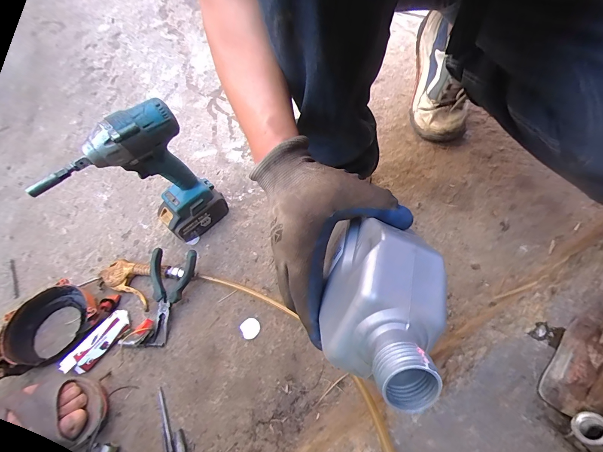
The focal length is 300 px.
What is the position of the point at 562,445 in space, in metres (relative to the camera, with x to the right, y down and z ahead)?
(0.239, 0.201, 0.270)

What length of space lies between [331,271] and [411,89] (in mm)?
632

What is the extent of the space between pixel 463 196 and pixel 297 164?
404 mm

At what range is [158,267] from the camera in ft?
1.695

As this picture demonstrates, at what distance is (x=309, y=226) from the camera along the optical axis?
0.765 feet

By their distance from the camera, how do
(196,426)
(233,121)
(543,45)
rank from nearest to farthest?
(543,45) < (196,426) < (233,121)

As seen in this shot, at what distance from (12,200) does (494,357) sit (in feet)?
3.357

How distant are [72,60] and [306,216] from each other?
113.3 centimetres

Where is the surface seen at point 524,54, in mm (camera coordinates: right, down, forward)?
(276, -212, 366)

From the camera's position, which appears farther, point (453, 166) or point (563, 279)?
point (453, 166)

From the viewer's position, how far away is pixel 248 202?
607mm

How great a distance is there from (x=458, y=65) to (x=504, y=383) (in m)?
0.469

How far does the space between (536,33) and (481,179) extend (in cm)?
26.2

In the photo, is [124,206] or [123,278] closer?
[123,278]

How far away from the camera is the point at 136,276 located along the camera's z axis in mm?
549

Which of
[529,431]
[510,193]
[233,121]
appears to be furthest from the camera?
[233,121]

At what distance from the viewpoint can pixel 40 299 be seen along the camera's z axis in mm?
517

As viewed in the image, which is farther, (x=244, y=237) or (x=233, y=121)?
(x=233, y=121)

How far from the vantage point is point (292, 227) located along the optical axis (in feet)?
0.765

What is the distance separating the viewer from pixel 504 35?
0.355m

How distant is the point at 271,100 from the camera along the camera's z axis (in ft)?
0.906

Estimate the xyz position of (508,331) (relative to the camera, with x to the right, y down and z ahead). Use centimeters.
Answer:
(23.5, 12.0, 33.6)

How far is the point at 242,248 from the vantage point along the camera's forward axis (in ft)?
1.801
